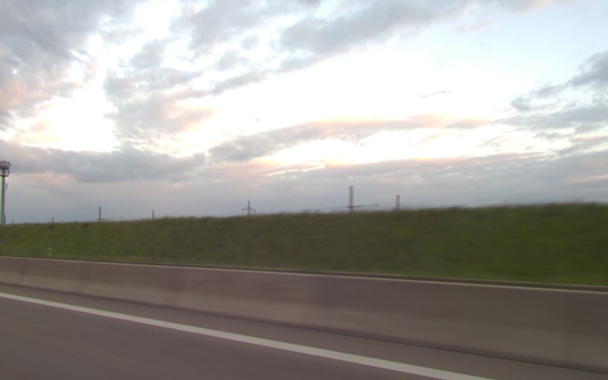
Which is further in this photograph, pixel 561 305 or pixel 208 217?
pixel 208 217

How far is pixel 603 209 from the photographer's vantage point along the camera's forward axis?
28.3m

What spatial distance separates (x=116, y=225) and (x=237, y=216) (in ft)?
64.5

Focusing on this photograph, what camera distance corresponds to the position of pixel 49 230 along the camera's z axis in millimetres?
64079

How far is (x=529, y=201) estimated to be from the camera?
103 ft

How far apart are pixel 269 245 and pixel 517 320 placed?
32.2m

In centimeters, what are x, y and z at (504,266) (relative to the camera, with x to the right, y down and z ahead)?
(1025, 386, 2630)

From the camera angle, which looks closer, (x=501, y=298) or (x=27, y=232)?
(x=501, y=298)

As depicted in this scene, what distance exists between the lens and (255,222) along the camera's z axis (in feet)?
139

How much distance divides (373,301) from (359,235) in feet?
89.2

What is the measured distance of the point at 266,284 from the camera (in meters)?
8.20

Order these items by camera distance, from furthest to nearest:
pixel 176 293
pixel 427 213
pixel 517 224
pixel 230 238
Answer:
pixel 230 238, pixel 427 213, pixel 517 224, pixel 176 293

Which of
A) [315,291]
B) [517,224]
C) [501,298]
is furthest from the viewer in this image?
[517,224]

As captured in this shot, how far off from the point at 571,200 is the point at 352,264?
1293cm

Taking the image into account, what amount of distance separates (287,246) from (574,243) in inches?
705

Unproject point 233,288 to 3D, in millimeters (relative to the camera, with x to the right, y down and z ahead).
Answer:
(-1274, 1726, 8635)

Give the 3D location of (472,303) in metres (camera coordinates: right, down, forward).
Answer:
(2.10, 1.40, 6.34)

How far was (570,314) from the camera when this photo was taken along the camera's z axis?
571 cm

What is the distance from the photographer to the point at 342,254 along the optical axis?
32502mm

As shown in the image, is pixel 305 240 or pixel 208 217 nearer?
pixel 305 240

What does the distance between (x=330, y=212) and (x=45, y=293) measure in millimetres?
29308

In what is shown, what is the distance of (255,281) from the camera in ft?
27.4

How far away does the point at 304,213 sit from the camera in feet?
134
